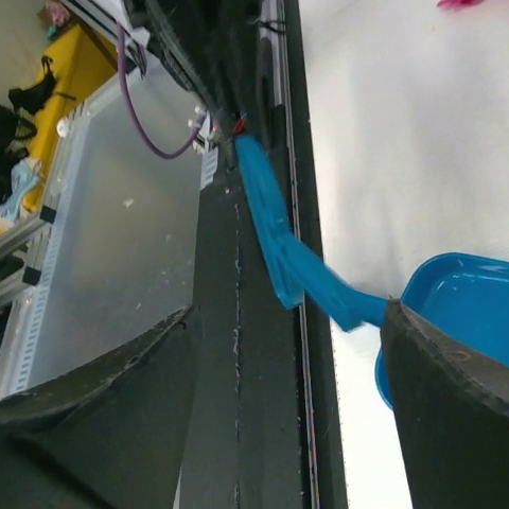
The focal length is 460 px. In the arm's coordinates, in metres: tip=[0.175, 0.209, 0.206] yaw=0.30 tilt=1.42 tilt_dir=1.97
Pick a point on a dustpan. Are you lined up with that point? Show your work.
Dustpan: pixel (503, 318)
Going straight down, the gripper lands at: (467, 403)
Error right in the image ≈ 0.033 m
Error up in the image ≈ 0.048 m
Image right, in the arm's axes = (cos(yaw), sin(yaw)) = (cos(0.30), sin(0.30)) = (0.955, 0.296)
Image up, in the arm's axes = (-sin(yaw), cos(yaw)) = (-0.296, 0.955)
Move = error right × image right + error up × image up = 0.033 × (0.955, 0.296) + 0.048 × (-0.296, 0.955) = (0.017, 0.056) m
Goal = tip + move = (0.175, 0.209) + (0.017, 0.056) = (0.192, 0.265) m
Distance to move = √(0.017² + 0.056²) = 0.059 m
Lined up (within 0.02 m)? 0.059 ≥ 0.02, so no
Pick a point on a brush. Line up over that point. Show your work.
Brush: pixel (269, 217)
Going straight down, the gripper lands at: (467, 403)
Error right in the image ≈ -0.043 m
Error up in the image ≈ 0.076 m
Image right, in the arm's axes = (cos(yaw), sin(yaw)) = (cos(0.30), sin(0.30)) = (0.955, 0.296)
Image up, in the arm's axes = (-sin(yaw), cos(yaw)) = (-0.296, 0.955)
Move = error right × image right + error up × image up = -0.043 × (0.955, 0.296) + 0.076 × (-0.296, 0.955) = (-0.064, 0.060) m
Goal = tip + move = (0.175, 0.209) + (-0.064, 0.060) = (0.111, 0.269) m
Distance to move = √((-0.064)² + 0.060²) = 0.088 m
Lined up before the move (within 0.02 m)? 0.088 ≥ 0.02, so no
